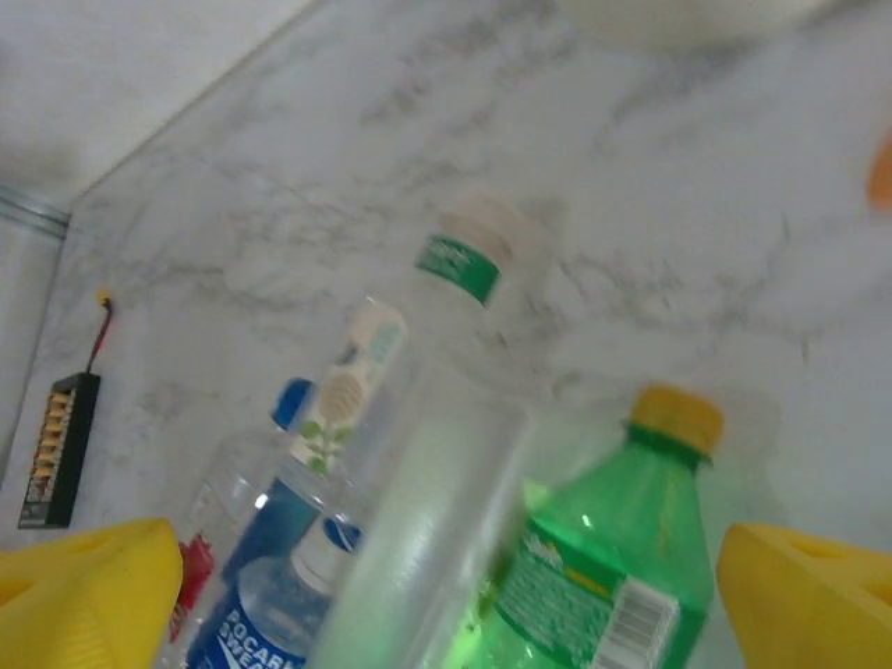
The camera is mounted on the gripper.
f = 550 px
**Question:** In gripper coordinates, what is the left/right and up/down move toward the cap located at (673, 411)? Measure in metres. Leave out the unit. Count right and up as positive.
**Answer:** 0.074, -0.026

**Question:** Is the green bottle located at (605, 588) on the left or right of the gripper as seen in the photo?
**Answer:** right

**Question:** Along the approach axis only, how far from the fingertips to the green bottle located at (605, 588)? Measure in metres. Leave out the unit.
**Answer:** 0.044

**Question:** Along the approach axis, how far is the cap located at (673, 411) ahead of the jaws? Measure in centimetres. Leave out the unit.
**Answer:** 8.6

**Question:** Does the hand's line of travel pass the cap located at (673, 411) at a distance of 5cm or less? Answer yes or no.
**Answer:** no

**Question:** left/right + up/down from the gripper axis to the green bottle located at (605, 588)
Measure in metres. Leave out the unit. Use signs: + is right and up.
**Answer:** 0.045, -0.060

